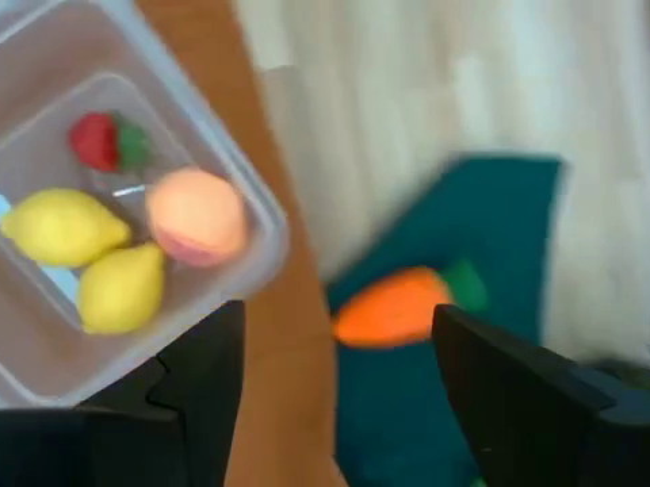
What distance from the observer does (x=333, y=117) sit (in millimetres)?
277

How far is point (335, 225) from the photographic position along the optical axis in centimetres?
28.2

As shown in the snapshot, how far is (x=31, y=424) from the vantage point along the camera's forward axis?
0.03 metres

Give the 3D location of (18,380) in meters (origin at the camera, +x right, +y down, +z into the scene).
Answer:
(-0.150, 0.067, 0.202)

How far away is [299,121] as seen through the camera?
273 millimetres

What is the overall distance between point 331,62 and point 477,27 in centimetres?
9.8

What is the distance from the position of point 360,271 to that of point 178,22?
0.19 m

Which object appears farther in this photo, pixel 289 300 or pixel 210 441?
pixel 289 300

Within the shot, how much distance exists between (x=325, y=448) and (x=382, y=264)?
0.12 m

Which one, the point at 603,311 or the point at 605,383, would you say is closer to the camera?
the point at 605,383

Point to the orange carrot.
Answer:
(394, 307)

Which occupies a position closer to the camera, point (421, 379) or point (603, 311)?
point (421, 379)

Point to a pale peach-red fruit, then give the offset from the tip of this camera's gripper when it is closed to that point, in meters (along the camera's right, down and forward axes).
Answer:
(198, 217), offset (-0.068, -0.033, 0.112)

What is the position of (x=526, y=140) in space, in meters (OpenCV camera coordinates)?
(0.133, -0.069, 0.301)

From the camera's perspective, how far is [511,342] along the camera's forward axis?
3.38 inches

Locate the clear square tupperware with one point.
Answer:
(15, 119)

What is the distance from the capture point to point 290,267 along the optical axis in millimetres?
273

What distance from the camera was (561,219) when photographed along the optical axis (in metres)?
0.31

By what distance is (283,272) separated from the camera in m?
0.27

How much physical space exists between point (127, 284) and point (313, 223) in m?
0.12
